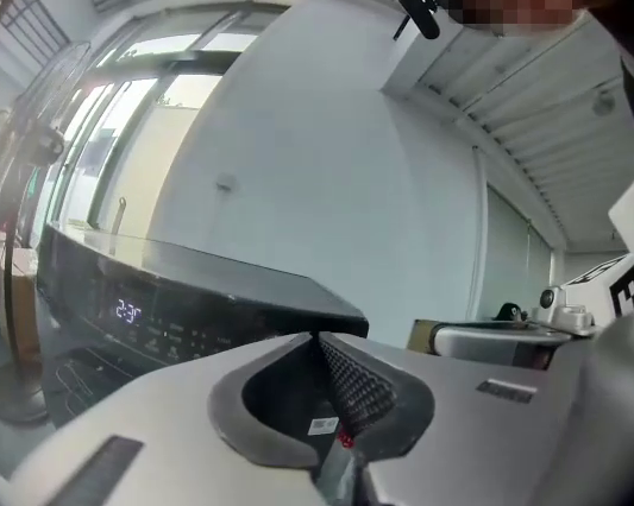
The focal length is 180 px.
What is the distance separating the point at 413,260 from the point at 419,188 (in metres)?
0.514

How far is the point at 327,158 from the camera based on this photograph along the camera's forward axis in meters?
0.977

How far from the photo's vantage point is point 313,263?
0.953 metres

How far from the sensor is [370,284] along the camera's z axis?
1024mm

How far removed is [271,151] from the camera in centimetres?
91.1

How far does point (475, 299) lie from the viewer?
121.8 centimetres

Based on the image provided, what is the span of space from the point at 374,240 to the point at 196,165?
1.112 metres

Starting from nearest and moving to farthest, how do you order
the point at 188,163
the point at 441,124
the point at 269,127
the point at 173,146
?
1. the point at 188,163
2. the point at 269,127
3. the point at 173,146
4. the point at 441,124

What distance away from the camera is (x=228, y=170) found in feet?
2.826

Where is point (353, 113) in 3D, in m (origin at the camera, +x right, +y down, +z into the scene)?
(0.261, -0.962, 1.025)

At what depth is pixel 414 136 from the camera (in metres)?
1.133

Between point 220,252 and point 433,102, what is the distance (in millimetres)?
2031

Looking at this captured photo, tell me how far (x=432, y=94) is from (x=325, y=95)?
1057 millimetres

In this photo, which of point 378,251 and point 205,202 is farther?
point 378,251

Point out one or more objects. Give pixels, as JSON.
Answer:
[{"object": "lit display", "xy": [129, 311]}]

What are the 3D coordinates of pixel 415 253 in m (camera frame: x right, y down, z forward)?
(0.650, 0.009, 1.099)

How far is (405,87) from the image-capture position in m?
0.996

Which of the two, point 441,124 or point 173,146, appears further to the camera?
point 441,124
